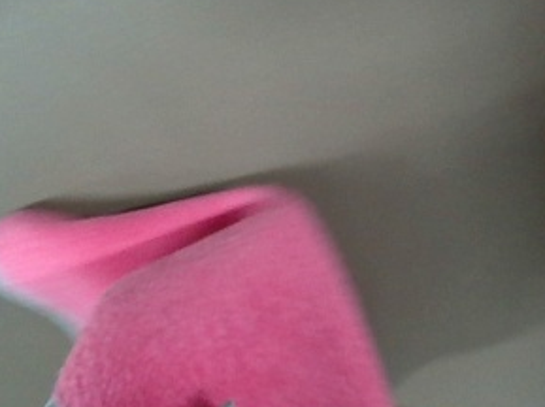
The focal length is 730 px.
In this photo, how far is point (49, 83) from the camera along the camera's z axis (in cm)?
23.8

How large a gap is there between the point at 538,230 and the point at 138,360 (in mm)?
166

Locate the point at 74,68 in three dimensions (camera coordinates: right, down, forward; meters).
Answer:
(-0.064, -0.043, 0.237)

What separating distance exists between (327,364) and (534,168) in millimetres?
118

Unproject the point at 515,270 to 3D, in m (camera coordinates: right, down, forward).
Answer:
(0.092, 0.025, 0.275)

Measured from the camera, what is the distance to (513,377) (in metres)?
0.29

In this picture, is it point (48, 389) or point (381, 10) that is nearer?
point (381, 10)

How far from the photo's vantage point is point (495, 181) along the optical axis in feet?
0.86

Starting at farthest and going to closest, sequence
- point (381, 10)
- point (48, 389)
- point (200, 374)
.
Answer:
point (48, 389)
point (381, 10)
point (200, 374)

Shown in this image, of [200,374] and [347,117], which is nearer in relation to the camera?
[200,374]

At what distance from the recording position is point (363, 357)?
203 millimetres

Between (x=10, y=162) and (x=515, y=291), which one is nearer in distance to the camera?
(x=10, y=162)

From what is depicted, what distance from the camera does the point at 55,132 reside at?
24.3 cm

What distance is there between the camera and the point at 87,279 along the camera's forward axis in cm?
25.1

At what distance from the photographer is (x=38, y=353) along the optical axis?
0.27 metres

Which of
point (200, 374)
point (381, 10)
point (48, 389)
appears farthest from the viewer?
point (48, 389)

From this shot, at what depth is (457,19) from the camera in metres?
0.24

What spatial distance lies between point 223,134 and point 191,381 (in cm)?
10.1

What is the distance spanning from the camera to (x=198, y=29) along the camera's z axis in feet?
0.77

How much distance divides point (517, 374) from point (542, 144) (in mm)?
96

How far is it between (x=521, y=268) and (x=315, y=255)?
0.09 metres

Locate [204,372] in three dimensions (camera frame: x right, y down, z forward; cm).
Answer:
(-1.7, 4.1, 17.5)

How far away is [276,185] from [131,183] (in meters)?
0.05
